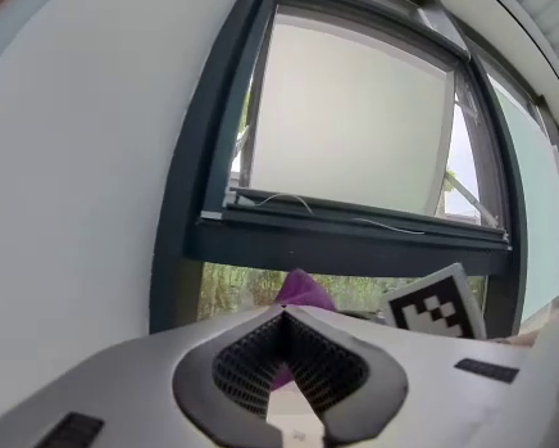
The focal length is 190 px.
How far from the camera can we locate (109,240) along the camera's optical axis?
153 millimetres

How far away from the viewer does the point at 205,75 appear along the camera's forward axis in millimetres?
272

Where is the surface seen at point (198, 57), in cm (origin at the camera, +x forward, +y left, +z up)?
(24.0, 13.5, 27.0)

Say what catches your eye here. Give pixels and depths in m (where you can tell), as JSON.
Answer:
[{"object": "dark crossbar", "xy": [360, 240], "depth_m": 0.318}, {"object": "cloth", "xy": [303, 290]}]

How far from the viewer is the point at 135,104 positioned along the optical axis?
0.148 metres

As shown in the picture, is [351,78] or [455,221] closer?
[455,221]

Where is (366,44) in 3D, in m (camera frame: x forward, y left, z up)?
(0.516, -0.322, 0.666)

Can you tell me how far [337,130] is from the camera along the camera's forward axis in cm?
60.1

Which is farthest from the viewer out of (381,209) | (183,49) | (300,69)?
(300,69)

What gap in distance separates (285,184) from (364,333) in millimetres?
593

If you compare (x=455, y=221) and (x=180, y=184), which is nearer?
(x=180, y=184)

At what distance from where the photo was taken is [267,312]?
3.89 inches

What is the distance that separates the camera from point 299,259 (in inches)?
12.16

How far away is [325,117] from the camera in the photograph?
59.0 cm

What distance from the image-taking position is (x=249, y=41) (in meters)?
0.322

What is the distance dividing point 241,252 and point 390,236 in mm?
252

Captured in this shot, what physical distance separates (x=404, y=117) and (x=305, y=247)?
2.212 feet

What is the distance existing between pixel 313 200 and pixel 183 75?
27.7cm
